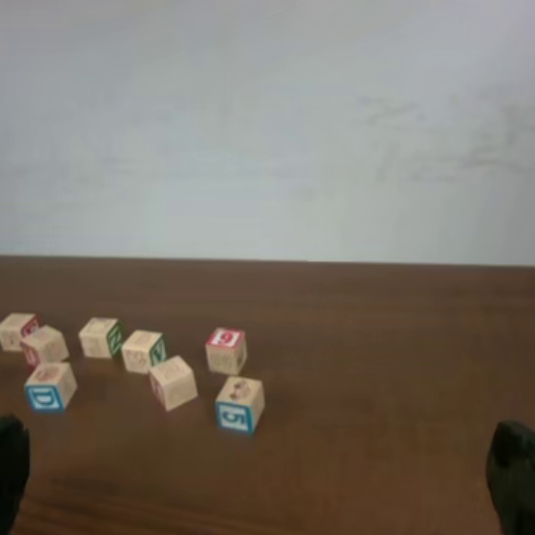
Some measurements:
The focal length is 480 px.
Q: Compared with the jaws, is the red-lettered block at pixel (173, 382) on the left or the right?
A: Left.
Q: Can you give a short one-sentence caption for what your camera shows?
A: Wooden toy blocks lie scattered on the left side of a dark tabletop.
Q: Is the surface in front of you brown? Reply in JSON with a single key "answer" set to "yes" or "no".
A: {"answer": "yes"}
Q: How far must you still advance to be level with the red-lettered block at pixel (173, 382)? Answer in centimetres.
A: 26.2 centimeters.
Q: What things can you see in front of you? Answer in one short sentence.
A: I can see several wooden letter and number blocks on a dark brown surface, a pale wall behind it, and the dark tips of my gripper at the edges.
